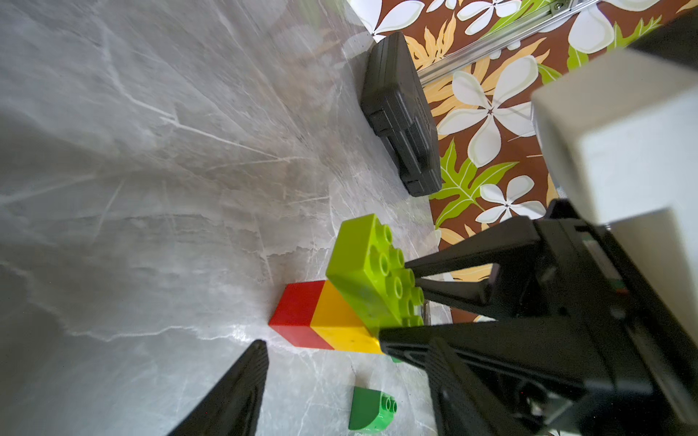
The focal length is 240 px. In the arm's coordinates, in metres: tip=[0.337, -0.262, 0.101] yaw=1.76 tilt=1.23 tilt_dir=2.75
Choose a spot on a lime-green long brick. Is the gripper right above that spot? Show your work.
Lime-green long brick: at (369, 274)
Where the gripper would land: (218, 349)
Error right in the image ≈ -0.003 m
Error up in the image ≈ 0.027 m
Image right, in the arm's axes = (cos(yaw), sin(yaw)) = (cos(1.76), sin(1.76)) = (-0.188, 0.982)
Image up, in the arm's axes = (-sin(yaw), cos(yaw)) = (-0.982, -0.188)
Move = error right * image right + error up * image up = -0.003 * (-0.188, 0.982) + 0.027 * (-0.982, -0.188) = (-0.026, -0.008) m
Target = tip + move = (0.337, -0.262) + (-0.026, -0.008) = (0.311, -0.270) m
Length of the move = sqrt((-0.026)^2 + (-0.008)^2) = 0.027 m
Lined up (within 0.02 m)? 0.027 >= 0.02, so no
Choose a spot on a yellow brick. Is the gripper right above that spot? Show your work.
Yellow brick: at (335, 323)
Where the gripper would land: (218, 349)
Error right in the image ≈ 0.030 m
Error up in the image ≈ 0.013 m
Image right, in the arm's axes = (cos(yaw), sin(yaw)) = (cos(1.76), sin(1.76)) = (-0.188, 0.982)
Image up, in the arm's axes = (-sin(yaw), cos(yaw)) = (-0.982, -0.188)
Move = error right * image right + error up * image up = 0.030 * (-0.188, 0.982) + 0.013 * (-0.982, -0.188) = (-0.018, 0.027) m
Target = tip + move = (0.337, -0.262) + (-0.018, 0.027) = (0.319, -0.235) m
Length of the move = sqrt((-0.018)^2 + 0.027^2) = 0.032 m
Lined up (within 0.02 m)? 0.032 >= 0.02, so no
